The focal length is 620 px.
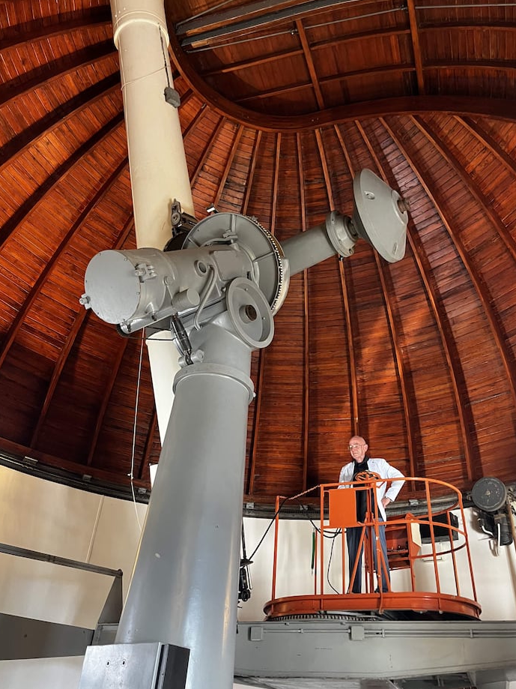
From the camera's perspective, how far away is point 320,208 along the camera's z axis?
10.9 metres

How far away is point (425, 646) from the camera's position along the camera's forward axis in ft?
17.1

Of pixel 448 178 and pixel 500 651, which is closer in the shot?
pixel 500 651

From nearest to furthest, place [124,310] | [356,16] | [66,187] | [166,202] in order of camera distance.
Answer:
1. [124,310]
2. [166,202]
3. [356,16]
4. [66,187]

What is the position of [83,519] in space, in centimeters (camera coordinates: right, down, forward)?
(-278, 279, 1003)

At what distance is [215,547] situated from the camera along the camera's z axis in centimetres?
287

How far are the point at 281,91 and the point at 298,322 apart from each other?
3.93 m

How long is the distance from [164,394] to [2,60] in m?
5.78

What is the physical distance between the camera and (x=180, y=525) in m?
2.87

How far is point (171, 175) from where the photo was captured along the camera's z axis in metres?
4.98

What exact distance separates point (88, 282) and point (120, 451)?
319 inches

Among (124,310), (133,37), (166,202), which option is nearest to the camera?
(124,310)

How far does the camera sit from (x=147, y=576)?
110 inches

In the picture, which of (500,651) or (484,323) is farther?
(484,323)

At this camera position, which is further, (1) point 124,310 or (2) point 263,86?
(2) point 263,86

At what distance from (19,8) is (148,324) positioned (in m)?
6.31

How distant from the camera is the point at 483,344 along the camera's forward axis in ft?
33.8

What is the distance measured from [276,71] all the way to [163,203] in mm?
5545

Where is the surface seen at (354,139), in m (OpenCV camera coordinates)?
(1.59, -3.36, 10.20)

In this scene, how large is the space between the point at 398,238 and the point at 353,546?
3.67 metres

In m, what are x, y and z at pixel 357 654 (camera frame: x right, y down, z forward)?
(0.82, 2.55, 5.16)

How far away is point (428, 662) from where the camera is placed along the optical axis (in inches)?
203

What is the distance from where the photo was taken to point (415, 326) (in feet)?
35.7
